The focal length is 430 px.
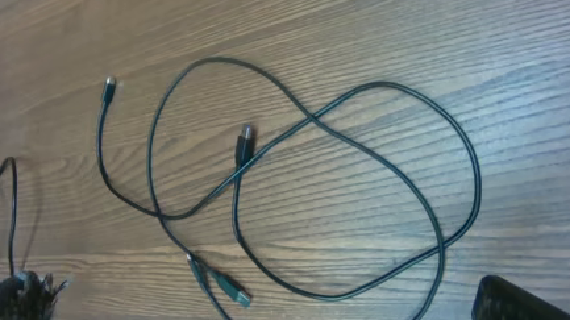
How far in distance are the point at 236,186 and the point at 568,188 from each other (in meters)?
0.278

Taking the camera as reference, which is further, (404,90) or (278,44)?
(278,44)

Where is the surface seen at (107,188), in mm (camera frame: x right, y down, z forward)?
(-216, 35, 511)

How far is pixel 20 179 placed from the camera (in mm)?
586

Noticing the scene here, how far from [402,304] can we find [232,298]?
0.527 feet

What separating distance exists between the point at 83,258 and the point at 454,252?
42.4 centimetres

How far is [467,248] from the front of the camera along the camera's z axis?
341 mm

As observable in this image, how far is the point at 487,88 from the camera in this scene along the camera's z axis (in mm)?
340

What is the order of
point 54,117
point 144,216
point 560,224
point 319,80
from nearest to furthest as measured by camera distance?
point 560,224
point 319,80
point 144,216
point 54,117

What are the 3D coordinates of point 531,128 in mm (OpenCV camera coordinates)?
(185, -24, 327)

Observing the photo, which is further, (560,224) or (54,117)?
(54,117)

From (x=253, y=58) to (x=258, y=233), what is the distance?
0.578 ft

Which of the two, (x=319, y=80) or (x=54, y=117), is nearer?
(x=319, y=80)

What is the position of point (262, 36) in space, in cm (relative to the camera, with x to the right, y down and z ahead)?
(-2.3, -12.6, 43.0)

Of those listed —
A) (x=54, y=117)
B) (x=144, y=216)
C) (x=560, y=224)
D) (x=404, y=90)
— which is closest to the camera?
(x=560, y=224)

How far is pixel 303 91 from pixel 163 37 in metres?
0.194

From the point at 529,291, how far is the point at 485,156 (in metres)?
0.103

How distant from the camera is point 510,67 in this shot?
1.097 feet

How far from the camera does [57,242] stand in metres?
0.545

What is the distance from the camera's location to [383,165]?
0.372 m

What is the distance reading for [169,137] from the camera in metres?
0.475

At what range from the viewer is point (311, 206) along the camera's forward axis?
0.399 meters

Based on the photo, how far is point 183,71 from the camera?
468 millimetres
